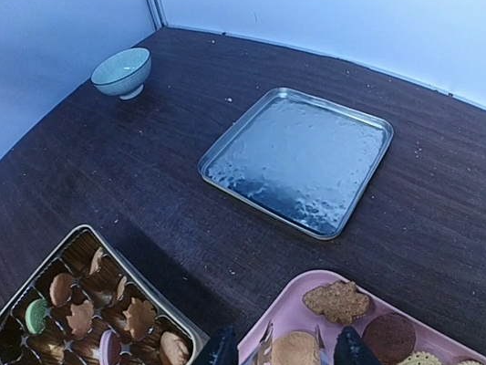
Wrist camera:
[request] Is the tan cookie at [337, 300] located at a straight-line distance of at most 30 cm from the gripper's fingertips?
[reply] yes
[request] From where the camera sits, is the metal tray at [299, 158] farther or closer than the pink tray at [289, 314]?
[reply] farther
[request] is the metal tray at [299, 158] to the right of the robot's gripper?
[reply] yes
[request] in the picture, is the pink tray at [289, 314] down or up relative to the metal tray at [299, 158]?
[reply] down
